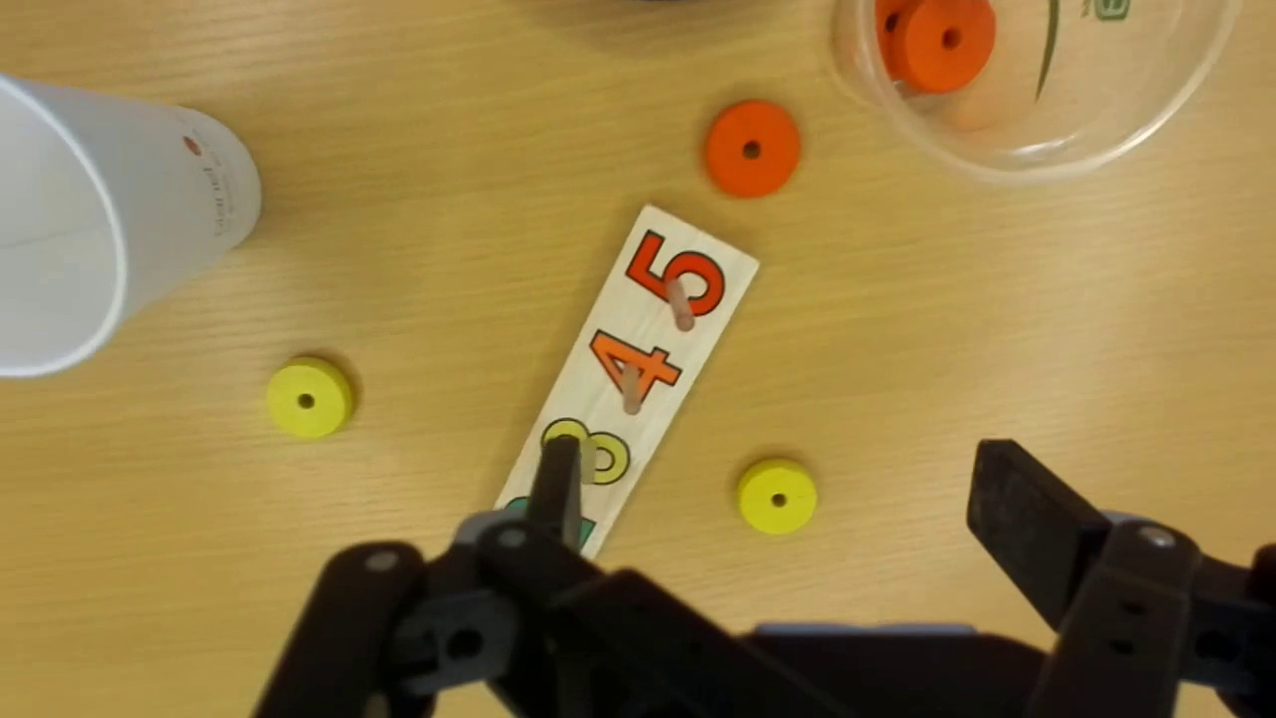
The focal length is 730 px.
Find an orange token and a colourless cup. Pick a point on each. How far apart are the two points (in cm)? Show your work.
Orange token: pixel (753, 175), depth: about 29.1 cm
Colourless cup: pixel (1107, 90), depth: about 28.8 cm
Difference across the image: about 14.3 cm
Depth difference = 29.1 - 28.8 = 0.3 cm
Total distance = sqrt(difference across the image^2 + depth difference^2) = sqrt(14.3^2 + 0.3^2) = 14.3 cm
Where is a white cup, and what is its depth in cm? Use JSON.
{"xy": [189, 210], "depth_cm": 24.2}
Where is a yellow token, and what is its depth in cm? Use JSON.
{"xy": [778, 497], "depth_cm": 34.4}
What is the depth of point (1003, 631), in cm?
37.7
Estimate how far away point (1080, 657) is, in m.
0.08
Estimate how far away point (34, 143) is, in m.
0.27
